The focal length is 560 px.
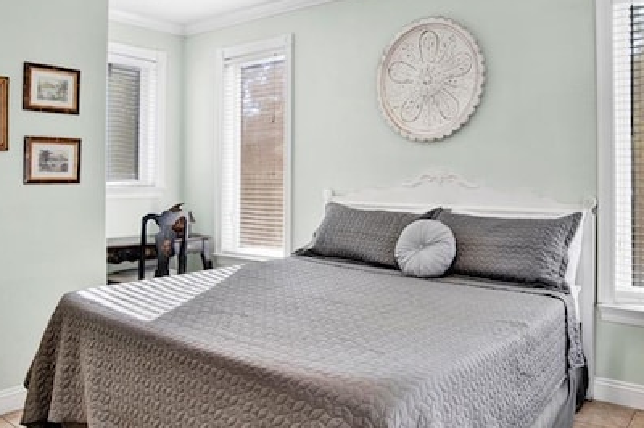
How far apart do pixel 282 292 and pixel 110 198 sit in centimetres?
264

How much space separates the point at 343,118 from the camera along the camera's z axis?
13.6ft

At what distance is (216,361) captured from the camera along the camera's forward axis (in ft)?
6.06

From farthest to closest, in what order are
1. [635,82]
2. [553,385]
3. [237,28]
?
[237,28], [635,82], [553,385]

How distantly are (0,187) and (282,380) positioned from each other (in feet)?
7.49

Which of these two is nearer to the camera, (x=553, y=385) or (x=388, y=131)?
(x=553, y=385)

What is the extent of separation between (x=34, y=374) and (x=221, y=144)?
2.72 metres

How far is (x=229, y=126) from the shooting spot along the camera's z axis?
504cm

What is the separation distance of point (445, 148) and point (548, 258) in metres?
1.11

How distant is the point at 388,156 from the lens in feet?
12.9

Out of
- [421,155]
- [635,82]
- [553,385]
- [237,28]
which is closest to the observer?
[553,385]

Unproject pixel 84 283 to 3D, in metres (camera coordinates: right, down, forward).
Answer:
(-1.43, 0.41, 3.58)

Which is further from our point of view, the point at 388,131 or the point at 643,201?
the point at 388,131

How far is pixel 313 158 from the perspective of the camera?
4371 mm

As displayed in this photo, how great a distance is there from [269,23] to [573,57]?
253 centimetres

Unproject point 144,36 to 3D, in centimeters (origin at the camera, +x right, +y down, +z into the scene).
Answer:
(-157, -159, 502)

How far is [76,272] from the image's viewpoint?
3.53 metres

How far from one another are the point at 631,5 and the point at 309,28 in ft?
7.59

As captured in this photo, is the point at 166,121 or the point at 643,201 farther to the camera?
the point at 166,121

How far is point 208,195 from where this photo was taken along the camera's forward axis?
5.19 metres

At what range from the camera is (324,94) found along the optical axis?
4.26m

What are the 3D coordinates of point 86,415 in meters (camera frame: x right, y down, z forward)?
(-0.94, 0.80, 2.42)

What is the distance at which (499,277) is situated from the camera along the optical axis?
2873mm
